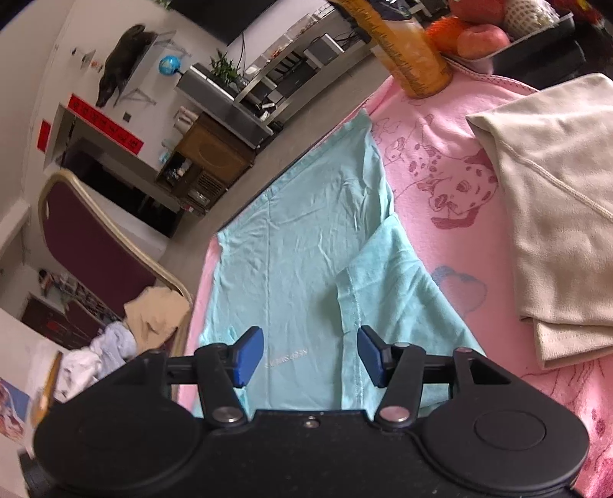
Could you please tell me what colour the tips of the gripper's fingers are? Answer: The tips of the gripper's fingers are blue.
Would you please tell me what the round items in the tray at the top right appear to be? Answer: Pieces of fruit
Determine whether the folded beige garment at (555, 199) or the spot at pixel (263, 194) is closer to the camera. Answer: the folded beige garment at (555, 199)
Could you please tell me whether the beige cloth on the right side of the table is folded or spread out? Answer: The beige cloth is folded.
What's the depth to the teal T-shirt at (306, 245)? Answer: 38 cm
